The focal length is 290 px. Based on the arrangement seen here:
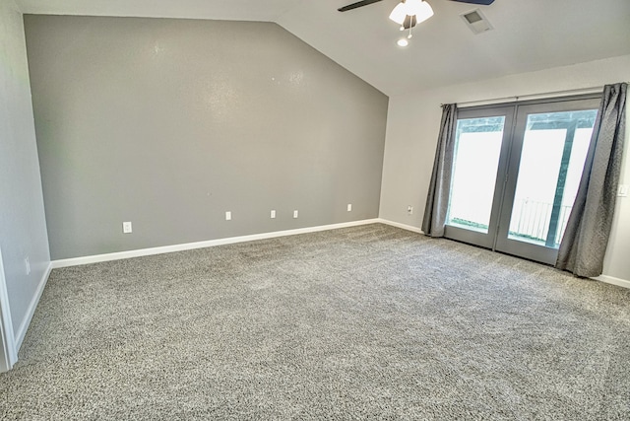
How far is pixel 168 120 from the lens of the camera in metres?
3.50

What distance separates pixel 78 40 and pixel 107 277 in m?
2.41

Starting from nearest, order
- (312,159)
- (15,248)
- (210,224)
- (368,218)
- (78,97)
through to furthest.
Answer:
(15,248) < (78,97) < (210,224) < (312,159) < (368,218)

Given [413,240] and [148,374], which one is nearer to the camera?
[148,374]

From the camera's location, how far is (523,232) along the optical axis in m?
3.91

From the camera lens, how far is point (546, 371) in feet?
6.02

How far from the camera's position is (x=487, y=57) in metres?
3.60

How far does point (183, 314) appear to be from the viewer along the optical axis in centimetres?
235

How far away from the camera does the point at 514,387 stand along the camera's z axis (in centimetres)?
169

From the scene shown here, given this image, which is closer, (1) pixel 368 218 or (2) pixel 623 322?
(2) pixel 623 322

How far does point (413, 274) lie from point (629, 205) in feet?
7.59

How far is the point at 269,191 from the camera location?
14.5 feet

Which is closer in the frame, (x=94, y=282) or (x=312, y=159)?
(x=94, y=282)

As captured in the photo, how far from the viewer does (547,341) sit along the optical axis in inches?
84.4

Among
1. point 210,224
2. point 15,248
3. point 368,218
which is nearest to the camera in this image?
point 15,248

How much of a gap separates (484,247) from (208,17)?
15.7 ft

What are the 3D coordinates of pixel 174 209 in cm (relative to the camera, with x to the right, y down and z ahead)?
(-178, -1, 371)

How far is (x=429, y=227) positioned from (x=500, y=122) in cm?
181

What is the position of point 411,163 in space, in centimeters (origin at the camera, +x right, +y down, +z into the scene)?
(171, -83, 518)

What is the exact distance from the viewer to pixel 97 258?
3.35m

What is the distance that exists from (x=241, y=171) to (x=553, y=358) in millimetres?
3731

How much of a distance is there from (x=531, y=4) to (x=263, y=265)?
3707 mm

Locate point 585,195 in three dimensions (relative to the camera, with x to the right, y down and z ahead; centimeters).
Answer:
(299, -16, 324)
